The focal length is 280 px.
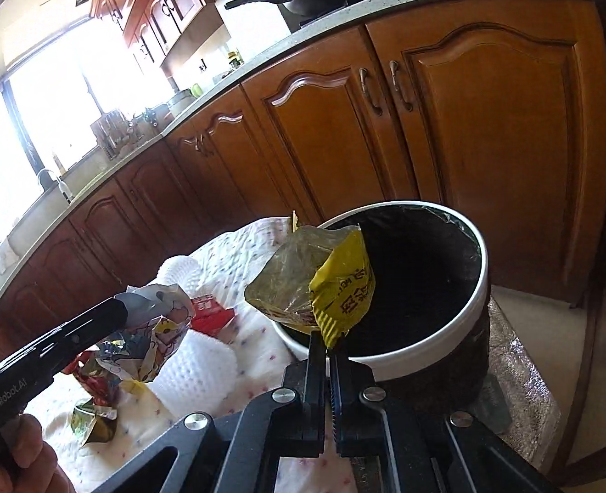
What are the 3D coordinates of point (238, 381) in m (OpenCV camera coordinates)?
(-0.061, 0.121, 0.232)

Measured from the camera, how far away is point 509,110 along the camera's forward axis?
0.358 meters

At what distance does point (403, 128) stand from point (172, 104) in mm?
1560

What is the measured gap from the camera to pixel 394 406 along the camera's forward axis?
0.228 ft

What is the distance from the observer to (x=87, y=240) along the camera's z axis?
125.0 cm

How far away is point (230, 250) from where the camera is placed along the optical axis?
1.453ft

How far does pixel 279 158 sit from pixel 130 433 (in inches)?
33.39

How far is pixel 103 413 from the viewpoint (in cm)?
25.0

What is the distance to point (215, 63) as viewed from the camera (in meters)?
1.533

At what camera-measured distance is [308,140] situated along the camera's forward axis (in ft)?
2.493

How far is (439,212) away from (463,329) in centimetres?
13.4

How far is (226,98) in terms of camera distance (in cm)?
84.8

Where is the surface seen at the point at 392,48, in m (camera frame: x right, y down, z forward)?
(0.162, -0.387, 0.428)

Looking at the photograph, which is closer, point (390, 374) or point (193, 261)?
point (390, 374)

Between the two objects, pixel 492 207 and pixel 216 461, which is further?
pixel 492 207

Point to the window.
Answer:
(42, 102)

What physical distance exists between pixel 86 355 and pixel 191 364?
0.185m

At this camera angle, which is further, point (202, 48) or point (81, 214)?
point (202, 48)
